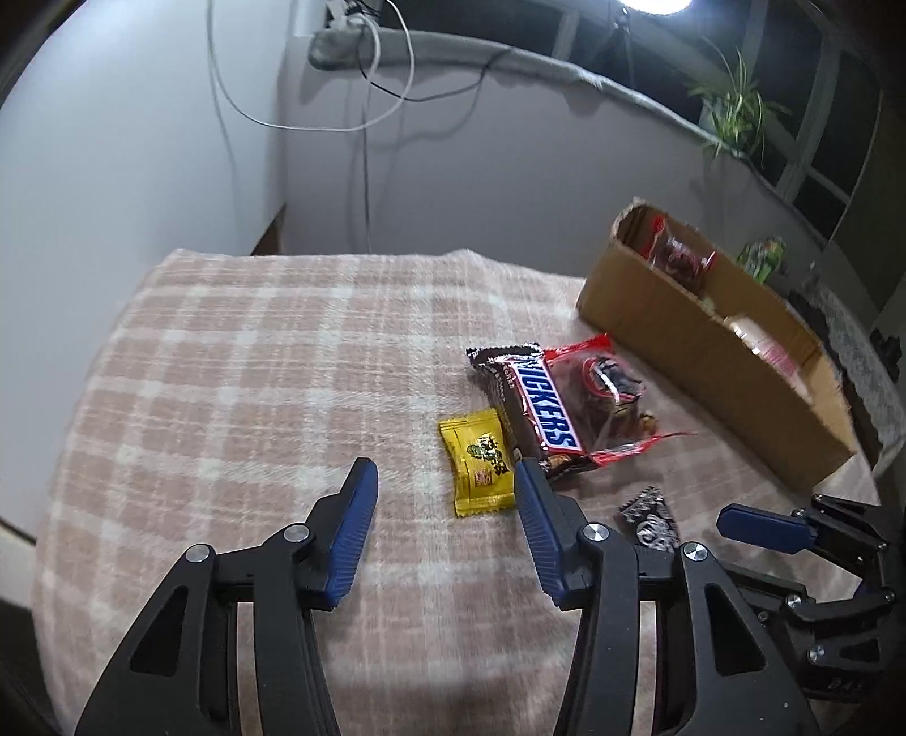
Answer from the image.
Question: What's the yellow candy packet's width?
Answer: 22mm

Question: i need the depth for the yellow candy packet
Answer: 147mm

